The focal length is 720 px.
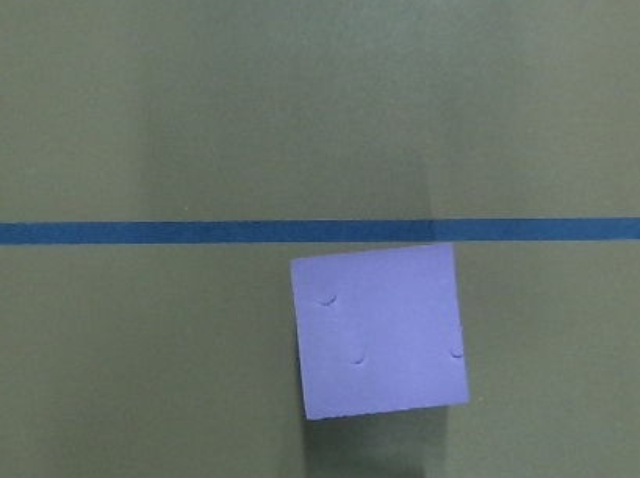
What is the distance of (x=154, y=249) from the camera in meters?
0.350

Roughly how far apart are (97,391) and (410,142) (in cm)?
19.1

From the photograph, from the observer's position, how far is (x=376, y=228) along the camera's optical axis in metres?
0.344

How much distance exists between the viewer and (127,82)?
354mm

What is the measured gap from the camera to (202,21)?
353 millimetres

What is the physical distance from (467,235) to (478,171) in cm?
3.1

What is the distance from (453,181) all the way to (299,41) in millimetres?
100

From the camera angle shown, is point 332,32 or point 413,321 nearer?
point 413,321

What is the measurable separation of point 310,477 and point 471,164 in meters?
0.168

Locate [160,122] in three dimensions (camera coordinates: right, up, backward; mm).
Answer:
(-76, 56, -352)

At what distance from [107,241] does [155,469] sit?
4.38 inches

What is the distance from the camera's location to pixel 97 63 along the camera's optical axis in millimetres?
355

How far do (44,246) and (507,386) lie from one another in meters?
0.231

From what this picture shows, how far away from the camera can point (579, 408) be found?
33.5 centimetres

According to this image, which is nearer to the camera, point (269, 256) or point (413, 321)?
point (413, 321)

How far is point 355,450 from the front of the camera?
0.341 metres

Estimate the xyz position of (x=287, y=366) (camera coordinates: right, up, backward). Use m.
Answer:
(-0.016, -0.061, -0.344)

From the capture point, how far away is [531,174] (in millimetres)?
340

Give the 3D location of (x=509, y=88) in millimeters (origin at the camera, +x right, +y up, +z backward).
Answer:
(91, 72, -342)

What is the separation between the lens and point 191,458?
345 millimetres
